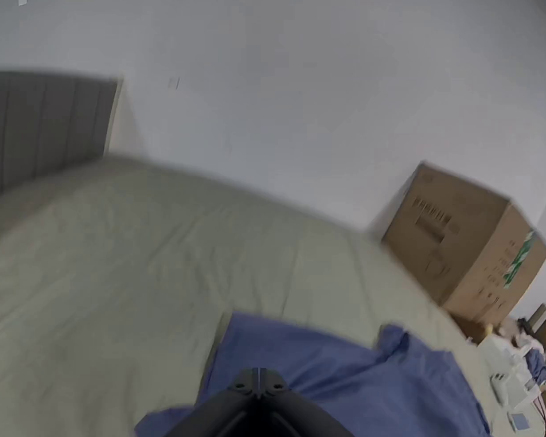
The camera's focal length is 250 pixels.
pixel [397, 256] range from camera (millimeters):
1141
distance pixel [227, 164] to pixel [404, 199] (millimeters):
937
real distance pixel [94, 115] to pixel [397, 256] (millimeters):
1512
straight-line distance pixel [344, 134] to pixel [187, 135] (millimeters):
724
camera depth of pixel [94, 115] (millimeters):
822
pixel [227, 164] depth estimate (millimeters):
1159
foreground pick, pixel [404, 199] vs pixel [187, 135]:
pixel [187, 135]
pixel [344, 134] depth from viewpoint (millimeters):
1138
